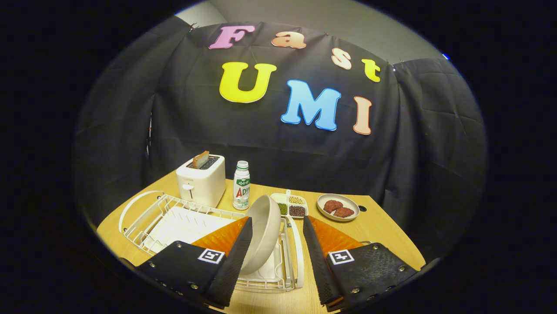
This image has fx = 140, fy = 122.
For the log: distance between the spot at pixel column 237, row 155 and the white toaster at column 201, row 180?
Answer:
Approximately 17.3 in.
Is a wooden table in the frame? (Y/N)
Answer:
Y.
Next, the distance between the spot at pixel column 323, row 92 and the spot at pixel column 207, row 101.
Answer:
Approximately 27.6 in.
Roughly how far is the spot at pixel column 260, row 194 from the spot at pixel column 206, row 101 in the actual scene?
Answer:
Approximately 25.9 in.
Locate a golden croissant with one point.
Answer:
I can't tell, because I don't see any golden croissant.
